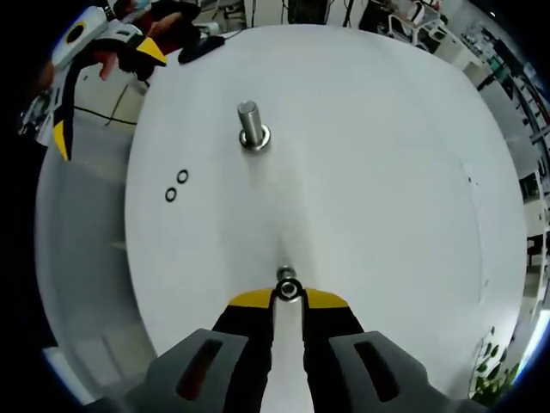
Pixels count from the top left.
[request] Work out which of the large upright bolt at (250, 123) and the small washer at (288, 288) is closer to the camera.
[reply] The small washer
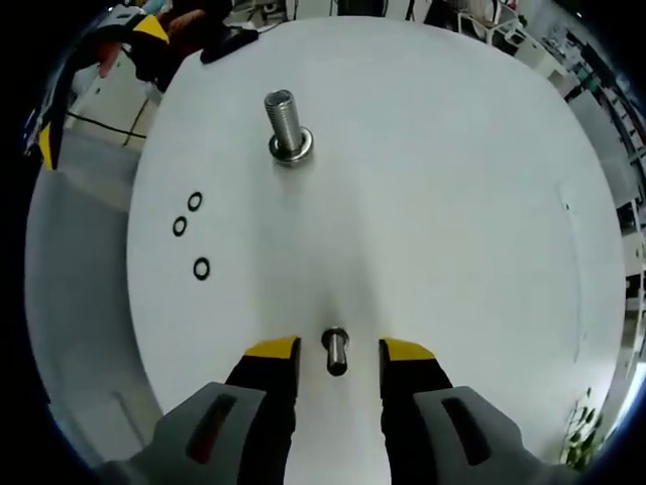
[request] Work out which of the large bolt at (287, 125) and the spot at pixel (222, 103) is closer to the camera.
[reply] The large bolt at (287, 125)
